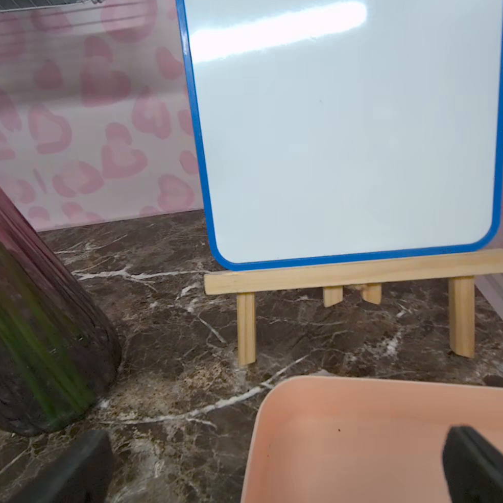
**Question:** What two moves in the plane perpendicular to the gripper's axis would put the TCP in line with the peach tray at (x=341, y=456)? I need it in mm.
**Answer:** 46 millimeters right / 131 millimeters down

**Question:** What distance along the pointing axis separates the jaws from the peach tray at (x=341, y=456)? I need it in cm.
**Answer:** 9.0 centimeters

